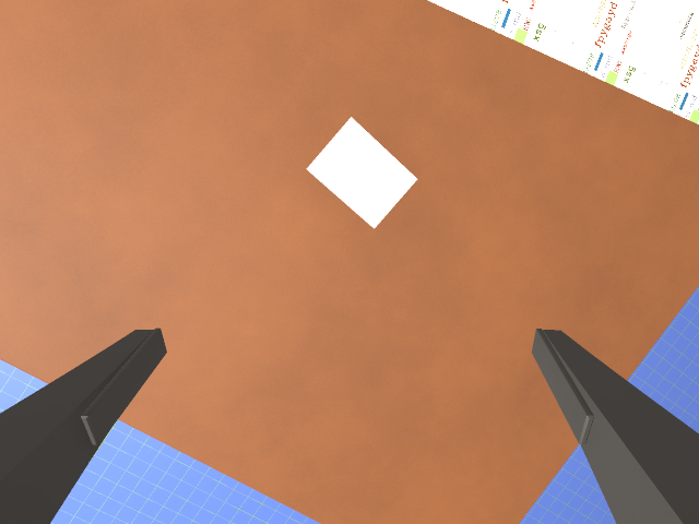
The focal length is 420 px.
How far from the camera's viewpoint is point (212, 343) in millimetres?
206

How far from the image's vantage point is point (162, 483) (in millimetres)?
1026

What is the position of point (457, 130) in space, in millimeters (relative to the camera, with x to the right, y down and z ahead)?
(51, -62, 195)

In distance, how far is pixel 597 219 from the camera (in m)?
0.204

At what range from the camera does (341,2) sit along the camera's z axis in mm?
184

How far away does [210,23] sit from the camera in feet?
0.603

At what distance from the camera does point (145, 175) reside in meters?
0.193

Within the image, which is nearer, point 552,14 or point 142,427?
point 552,14

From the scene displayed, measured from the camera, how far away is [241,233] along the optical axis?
0.651ft

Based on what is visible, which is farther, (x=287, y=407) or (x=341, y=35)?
(x=287, y=407)

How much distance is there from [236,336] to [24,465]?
13.5 centimetres

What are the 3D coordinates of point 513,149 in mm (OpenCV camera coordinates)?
(80, -55, 197)

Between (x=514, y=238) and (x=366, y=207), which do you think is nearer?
(x=366, y=207)

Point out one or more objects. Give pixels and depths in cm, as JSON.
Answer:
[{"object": "block", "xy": [362, 173], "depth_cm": 17.3}]

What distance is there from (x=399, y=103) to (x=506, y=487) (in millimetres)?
212

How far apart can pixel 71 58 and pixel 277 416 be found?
7.20 inches

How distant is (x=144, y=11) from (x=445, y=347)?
0.664 ft

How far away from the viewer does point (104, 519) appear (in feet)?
3.392
